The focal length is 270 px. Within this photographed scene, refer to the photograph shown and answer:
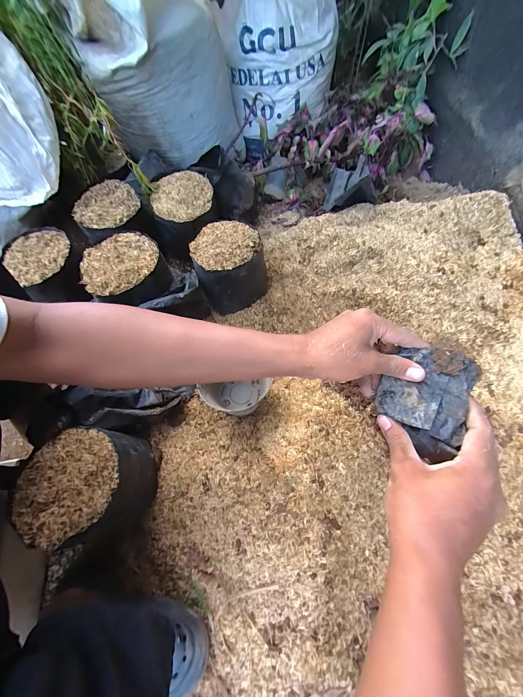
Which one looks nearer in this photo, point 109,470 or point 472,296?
point 109,470

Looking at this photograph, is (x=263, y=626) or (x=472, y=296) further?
(x=472, y=296)

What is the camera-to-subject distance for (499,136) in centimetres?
68.3

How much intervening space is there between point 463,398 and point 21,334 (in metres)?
0.407

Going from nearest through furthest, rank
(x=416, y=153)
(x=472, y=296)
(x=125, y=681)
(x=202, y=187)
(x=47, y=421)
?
1. (x=125, y=681)
2. (x=47, y=421)
3. (x=472, y=296)
4. (x=202, y=187)
5. (x=416, y=153)

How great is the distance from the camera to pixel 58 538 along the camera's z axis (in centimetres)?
36.3

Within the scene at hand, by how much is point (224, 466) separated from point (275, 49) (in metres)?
1.118

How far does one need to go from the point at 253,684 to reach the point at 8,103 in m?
1.041

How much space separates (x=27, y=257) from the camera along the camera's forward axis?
586 millimetres

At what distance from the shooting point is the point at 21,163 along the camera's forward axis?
552 mm

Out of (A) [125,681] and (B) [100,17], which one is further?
(B) [100,17]

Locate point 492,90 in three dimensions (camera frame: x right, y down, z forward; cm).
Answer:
(57.8, -64.6, 68.5)

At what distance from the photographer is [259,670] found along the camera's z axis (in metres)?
0.401

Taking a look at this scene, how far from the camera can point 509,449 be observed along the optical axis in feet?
1.436

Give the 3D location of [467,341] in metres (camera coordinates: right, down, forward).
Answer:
(0.422, -0.014, 0.558)

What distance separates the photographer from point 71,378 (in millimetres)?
261

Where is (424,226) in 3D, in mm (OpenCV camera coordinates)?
(403, -301, 675)

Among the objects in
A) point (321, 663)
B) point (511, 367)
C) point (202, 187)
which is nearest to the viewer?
point (321, 663)

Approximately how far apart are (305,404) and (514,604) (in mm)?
406

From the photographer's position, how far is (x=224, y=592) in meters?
0.451

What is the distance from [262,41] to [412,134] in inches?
20.91

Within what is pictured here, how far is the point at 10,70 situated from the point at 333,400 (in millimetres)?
900

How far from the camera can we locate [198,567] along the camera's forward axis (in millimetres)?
464
